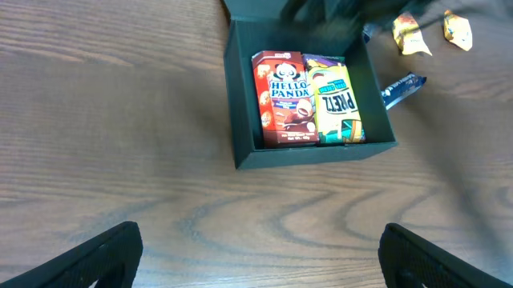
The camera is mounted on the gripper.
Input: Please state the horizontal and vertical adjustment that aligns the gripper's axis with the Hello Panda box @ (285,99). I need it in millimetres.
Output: Aligning the claw with the Hello Panda box @ (285,99) in the end effector's frame takes 36 millimetres right and 28 millimetres down.
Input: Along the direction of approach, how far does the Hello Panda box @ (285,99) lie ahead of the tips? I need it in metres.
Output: To be level with the Hello Panda box @ (285,99), the gripper must still advance 0.271 metres.
